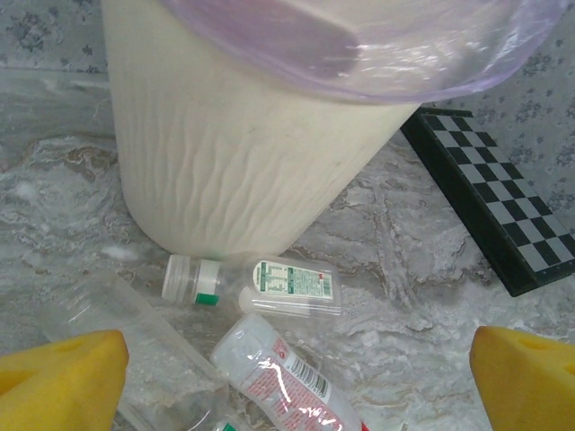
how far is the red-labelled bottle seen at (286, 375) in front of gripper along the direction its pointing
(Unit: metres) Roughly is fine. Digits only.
0.12
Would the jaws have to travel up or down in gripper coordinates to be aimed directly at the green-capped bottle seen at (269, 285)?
down
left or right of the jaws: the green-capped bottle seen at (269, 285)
left
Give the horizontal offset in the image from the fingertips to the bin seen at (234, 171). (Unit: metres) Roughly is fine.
0.04 left
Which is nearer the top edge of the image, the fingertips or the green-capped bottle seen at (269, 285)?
the green-capped bottle seen at (269, 285)
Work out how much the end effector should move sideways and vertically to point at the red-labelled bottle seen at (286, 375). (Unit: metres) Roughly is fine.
0.01 left, then 0.16 down
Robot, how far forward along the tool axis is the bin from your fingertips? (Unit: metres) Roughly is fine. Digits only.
0.15
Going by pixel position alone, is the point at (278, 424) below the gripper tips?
yes
